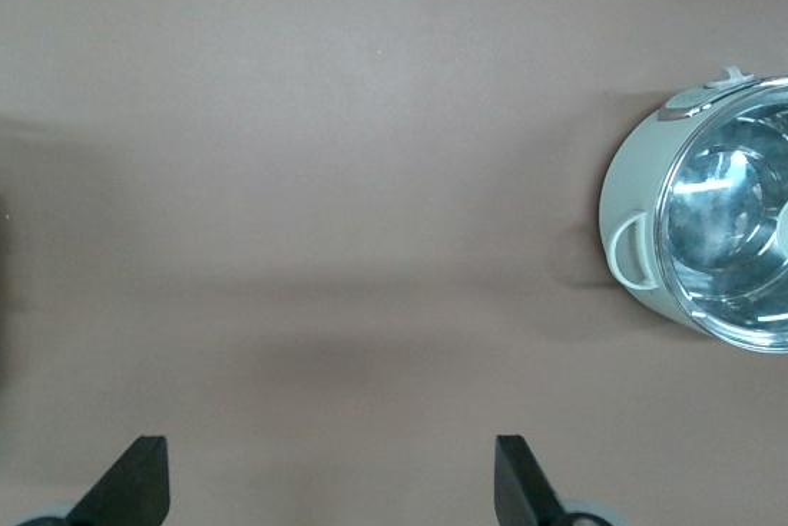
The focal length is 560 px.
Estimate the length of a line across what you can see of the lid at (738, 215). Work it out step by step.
True size ≈ 21.6 cm
Endpoints: (738, 101), (738, 344)
Size in the image = 344 − 101 = 243 px
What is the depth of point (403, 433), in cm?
64.7
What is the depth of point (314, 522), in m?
0.662
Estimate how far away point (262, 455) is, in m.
0.648
